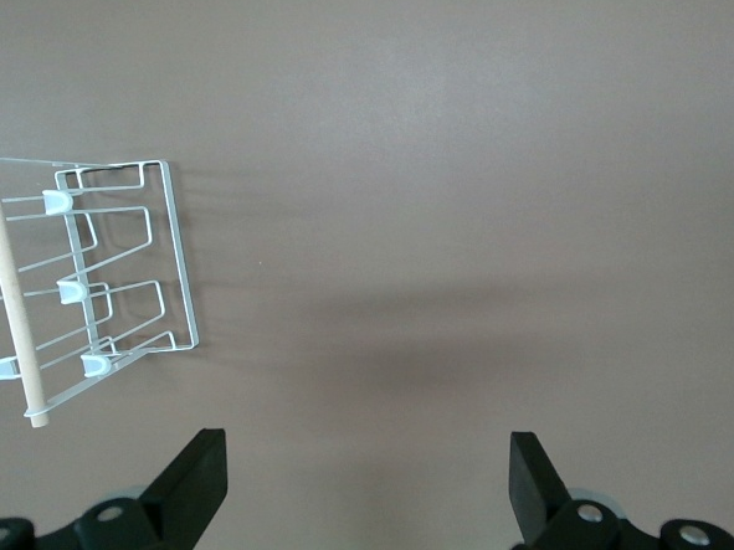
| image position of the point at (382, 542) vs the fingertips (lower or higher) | lower |
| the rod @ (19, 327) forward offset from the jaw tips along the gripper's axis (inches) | 9.9 |
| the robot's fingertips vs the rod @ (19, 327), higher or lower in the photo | lower |
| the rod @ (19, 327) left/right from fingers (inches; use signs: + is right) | -12.8 |
